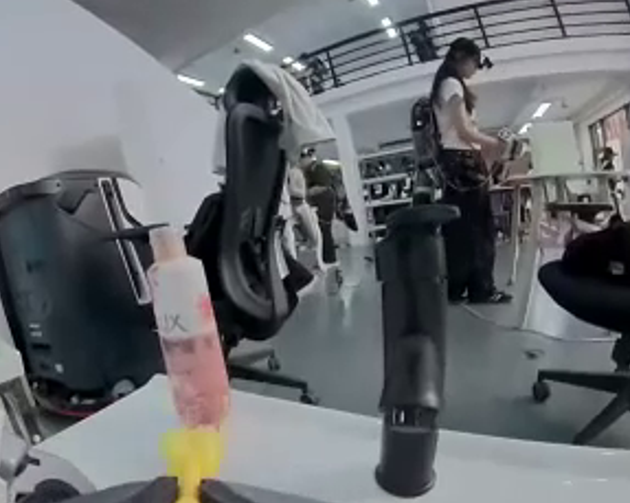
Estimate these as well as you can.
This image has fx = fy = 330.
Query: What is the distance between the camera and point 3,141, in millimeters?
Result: About 1285 mm
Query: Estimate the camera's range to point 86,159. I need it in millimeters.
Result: About 1865 mm
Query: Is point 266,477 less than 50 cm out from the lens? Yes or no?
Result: Yes
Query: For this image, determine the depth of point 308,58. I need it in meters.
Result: About 6.276 m
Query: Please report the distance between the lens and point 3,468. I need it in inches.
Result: About 4.0 in
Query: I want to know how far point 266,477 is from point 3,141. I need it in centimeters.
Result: About 212.5 cm
